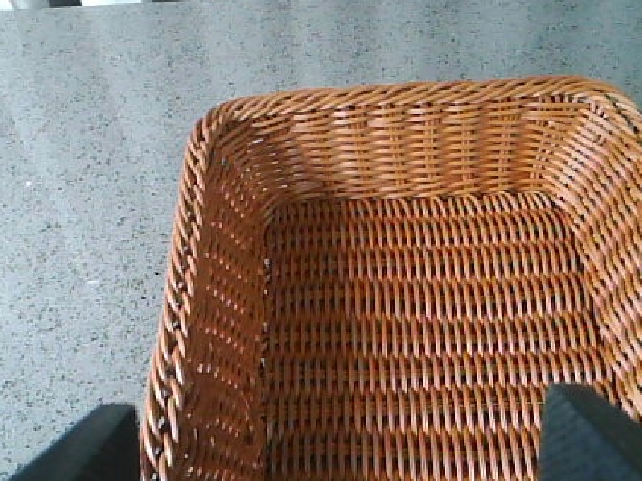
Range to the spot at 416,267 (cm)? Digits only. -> 40.5
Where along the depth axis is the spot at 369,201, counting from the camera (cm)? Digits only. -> 44.1
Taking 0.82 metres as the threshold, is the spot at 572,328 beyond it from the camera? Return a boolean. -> false
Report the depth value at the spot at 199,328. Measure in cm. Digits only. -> 33.4
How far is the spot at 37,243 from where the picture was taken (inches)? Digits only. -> 17.8
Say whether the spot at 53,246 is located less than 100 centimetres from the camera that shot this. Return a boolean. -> true
